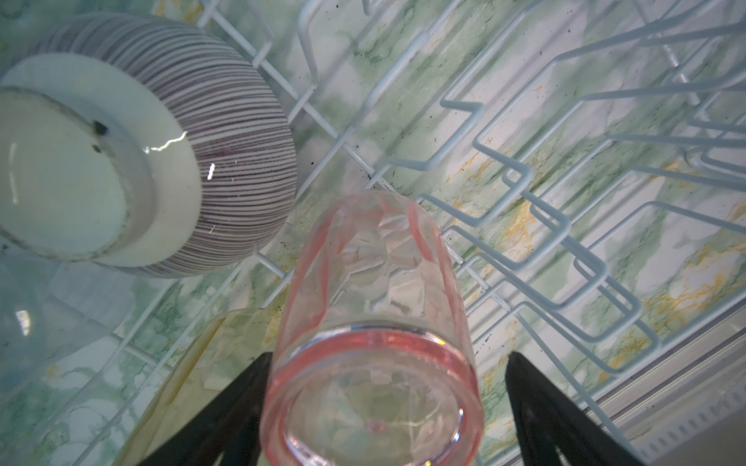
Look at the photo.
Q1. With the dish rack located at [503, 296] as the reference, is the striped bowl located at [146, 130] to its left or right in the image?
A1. Left

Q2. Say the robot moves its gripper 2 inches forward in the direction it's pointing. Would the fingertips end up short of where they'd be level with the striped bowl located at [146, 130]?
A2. Nope

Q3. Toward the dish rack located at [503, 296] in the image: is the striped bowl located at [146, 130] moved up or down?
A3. Down

